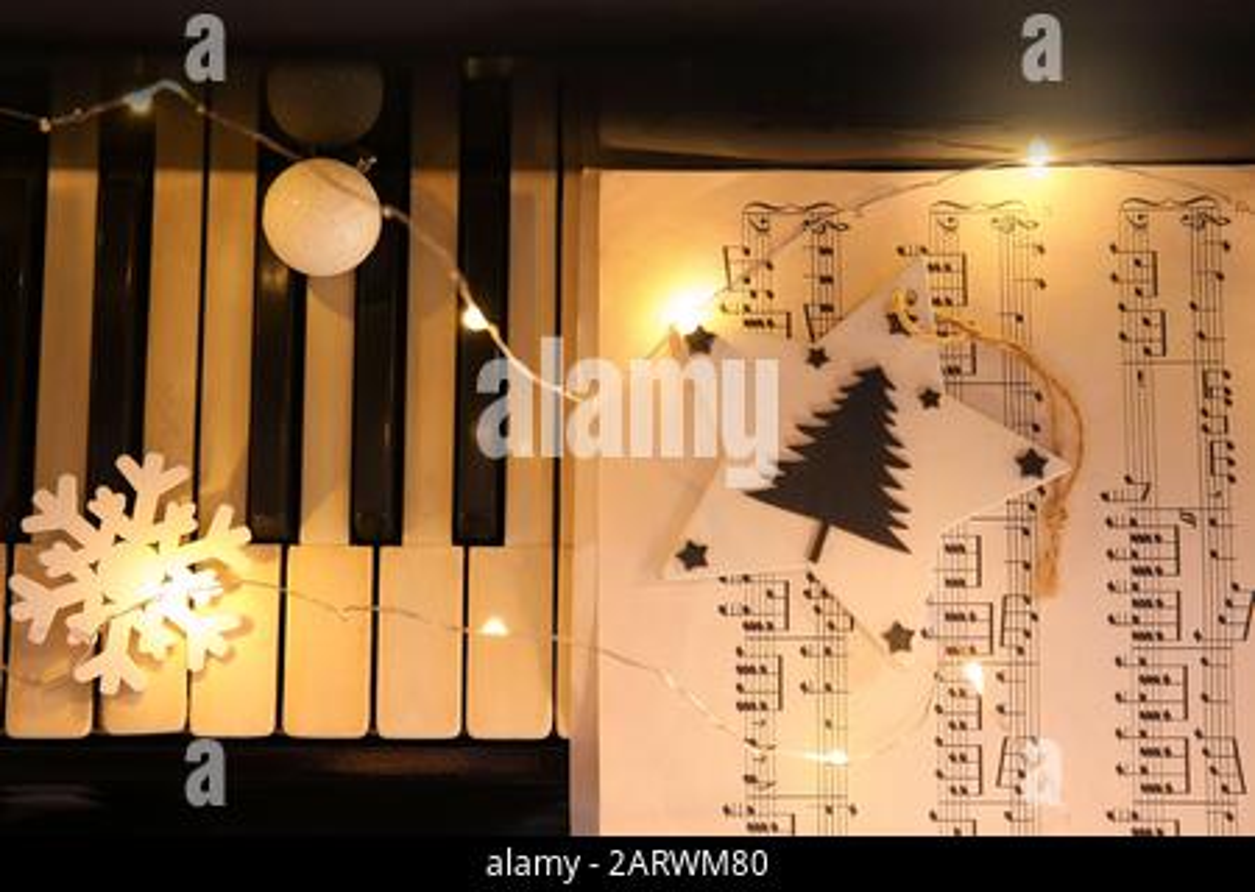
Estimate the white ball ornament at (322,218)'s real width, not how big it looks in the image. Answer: The white ball ornament at (322,218) has a width of 3.0cm.
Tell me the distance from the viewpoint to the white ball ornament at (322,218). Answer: The scene depth at the white ball ornament at (322,218) is 47.3cm.
